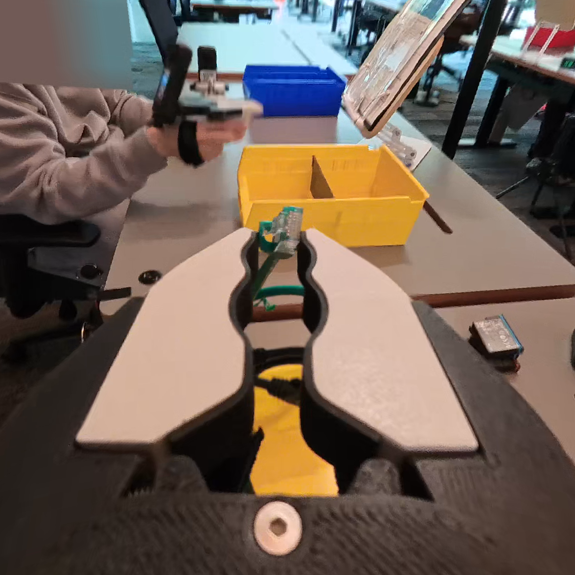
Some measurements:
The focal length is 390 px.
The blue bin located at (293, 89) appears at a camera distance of 1088 millimetres.
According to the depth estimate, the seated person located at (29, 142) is 620 millimetres from the camera.
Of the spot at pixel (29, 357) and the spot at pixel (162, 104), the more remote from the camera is the spot at pixel (29, 357).
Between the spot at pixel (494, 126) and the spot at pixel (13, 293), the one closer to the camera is the spot at pixel (13, 293).
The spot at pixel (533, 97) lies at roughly 2716 millimetres from the camera.
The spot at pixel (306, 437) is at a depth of 81 millimetres.
